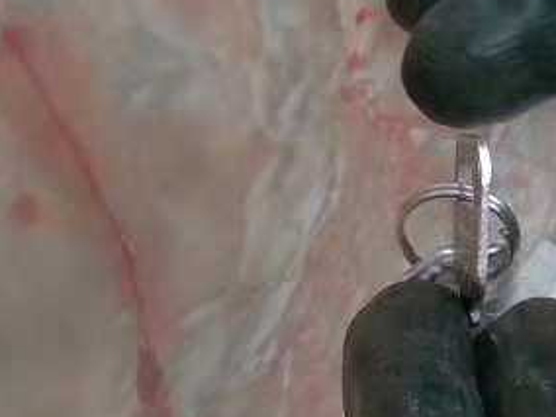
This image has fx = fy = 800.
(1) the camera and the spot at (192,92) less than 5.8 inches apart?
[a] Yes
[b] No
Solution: [b] No
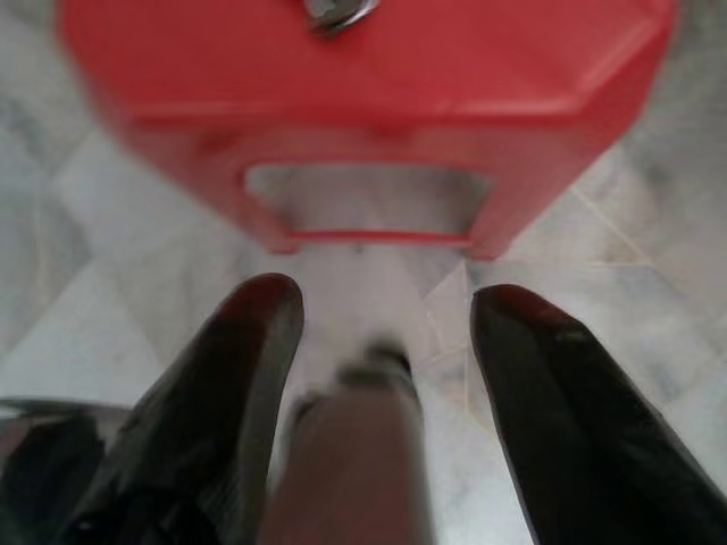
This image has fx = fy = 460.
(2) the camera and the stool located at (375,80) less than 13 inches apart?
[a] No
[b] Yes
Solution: [b] Yes
